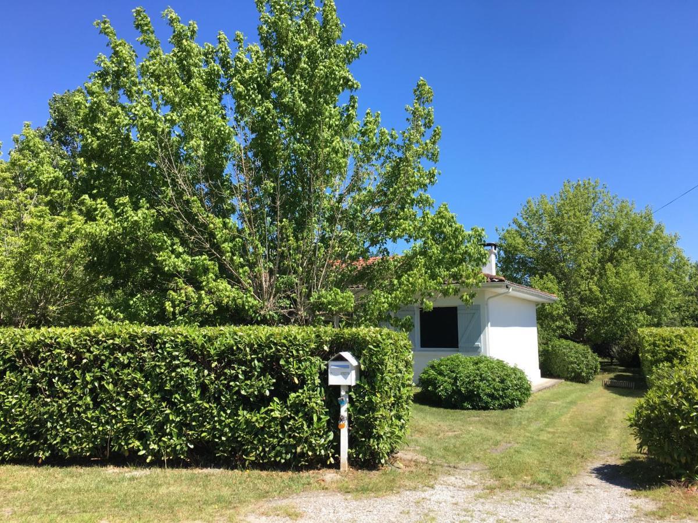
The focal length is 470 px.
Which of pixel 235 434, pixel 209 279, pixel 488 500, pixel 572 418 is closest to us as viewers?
pixel 488 500

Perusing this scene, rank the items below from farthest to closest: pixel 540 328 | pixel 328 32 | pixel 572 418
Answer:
pixel 540 328
pixel 572 418
pixel 328 32

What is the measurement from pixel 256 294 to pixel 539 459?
491 centimetres

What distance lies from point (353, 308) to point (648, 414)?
4.41 meters

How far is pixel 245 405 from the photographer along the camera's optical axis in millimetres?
5988

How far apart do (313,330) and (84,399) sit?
10.2 feet

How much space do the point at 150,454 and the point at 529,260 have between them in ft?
64.0

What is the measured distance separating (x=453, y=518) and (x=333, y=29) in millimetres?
7712

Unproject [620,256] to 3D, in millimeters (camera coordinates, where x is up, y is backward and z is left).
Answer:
(238, -22469, -13054)

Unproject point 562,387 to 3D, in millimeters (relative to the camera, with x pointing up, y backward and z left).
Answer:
(-4099, -15203, -6939)

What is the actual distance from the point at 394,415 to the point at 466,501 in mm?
1490

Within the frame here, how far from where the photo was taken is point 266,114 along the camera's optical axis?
295 inches

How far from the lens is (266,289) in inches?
301

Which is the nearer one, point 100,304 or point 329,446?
point 329,446

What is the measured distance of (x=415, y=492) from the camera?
16.9 feet

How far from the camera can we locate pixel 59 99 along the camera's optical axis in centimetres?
1931

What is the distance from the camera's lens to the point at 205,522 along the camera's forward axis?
4.20 meters

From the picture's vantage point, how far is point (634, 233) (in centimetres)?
2339

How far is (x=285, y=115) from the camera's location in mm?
7824

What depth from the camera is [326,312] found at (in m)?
7.98

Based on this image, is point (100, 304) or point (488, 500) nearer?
point (488, 500)

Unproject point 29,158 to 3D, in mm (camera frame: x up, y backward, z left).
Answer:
(1924, -8703, 5956)

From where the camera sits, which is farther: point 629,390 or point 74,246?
point 629,390
